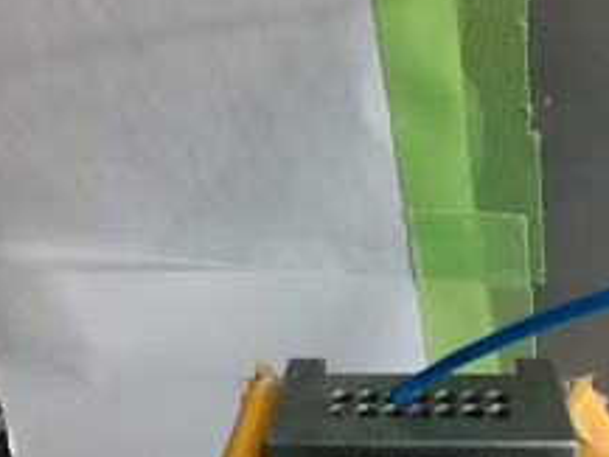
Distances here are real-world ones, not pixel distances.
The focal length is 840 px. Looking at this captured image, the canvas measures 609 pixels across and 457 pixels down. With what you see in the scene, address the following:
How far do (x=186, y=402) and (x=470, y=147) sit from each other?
19.7cm

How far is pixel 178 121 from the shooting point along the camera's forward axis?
0.29m

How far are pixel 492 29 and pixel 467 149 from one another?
1.42 inches

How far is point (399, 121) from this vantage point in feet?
0.82

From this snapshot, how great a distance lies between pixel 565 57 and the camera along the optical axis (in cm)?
22.0

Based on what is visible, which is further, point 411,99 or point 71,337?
point 71,337

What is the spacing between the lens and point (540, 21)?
218mm

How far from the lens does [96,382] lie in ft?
1.34

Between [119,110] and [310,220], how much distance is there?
0.08 m

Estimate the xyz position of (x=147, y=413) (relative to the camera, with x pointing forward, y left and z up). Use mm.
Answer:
(399, 73, -86)

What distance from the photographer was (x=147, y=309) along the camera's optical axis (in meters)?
0.36

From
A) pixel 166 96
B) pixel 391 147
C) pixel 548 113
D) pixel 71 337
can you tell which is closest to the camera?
pixel 548 113

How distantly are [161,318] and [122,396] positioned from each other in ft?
0.21

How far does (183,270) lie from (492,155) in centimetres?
14.2

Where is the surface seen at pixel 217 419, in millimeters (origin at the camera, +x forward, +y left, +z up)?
(376, 38, -84)

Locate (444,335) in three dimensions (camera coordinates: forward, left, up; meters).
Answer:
(0.285, -0.048, -0.037)

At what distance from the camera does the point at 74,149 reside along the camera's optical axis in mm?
330

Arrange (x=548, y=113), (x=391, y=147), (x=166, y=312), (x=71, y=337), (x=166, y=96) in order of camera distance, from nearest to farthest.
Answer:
(x=548, y=113) < (x=391, y=147) < (x=166, y=96) < (x=166, y=312) < (x=71, y=337)

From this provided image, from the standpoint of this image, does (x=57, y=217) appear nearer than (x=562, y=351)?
No

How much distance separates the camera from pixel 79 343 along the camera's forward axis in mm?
396

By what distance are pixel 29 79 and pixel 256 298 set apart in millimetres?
111

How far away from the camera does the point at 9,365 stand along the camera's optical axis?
440mm

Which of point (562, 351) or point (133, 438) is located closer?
point (562, 351)
